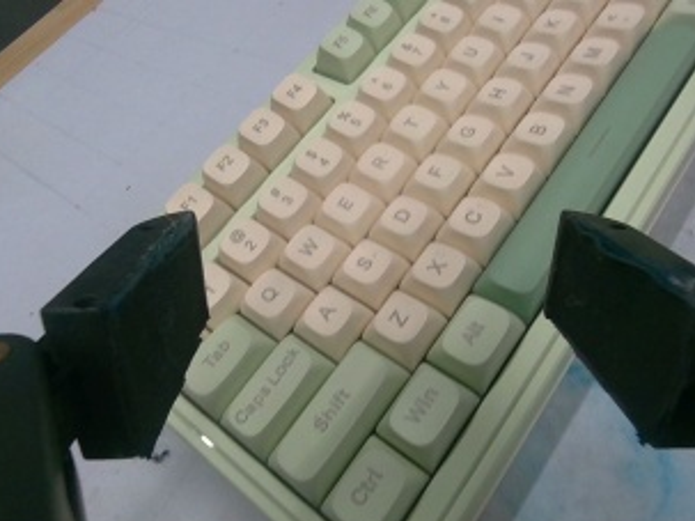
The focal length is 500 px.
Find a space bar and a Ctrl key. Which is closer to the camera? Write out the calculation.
Space bar: at (588, 173), depth ~ 14.4 cm
Ctrl key: at (379, 487), depth ~ 11.7 cm
Comparison: 11.7 < 14.4
Answer: Ctrl key
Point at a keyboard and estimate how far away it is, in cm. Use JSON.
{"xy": [471, 118], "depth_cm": 16.4}
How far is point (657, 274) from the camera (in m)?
0.08
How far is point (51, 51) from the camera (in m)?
0.33
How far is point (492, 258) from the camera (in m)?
0.14
